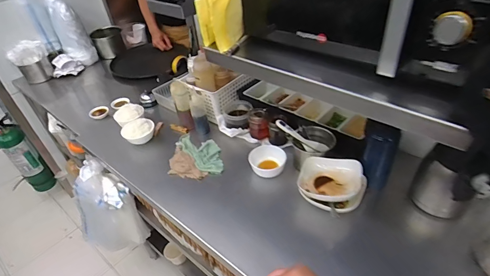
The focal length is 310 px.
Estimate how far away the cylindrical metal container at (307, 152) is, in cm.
90.9
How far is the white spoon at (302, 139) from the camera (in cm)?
88.3
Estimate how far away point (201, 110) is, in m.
1.02
